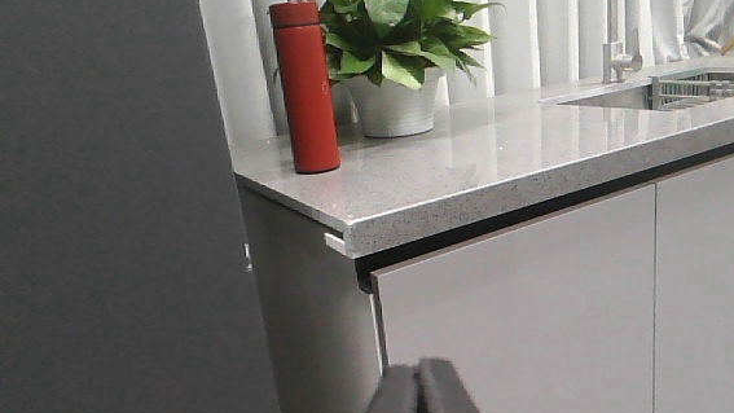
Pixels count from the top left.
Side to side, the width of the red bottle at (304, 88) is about 6.1 centimetres.
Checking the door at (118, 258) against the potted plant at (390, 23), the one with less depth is the door.
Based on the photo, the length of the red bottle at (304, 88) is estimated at 22.4 centimetres.
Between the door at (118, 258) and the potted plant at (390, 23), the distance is 56.8 centimetres.
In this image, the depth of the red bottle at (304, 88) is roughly 84.9 centimetres.
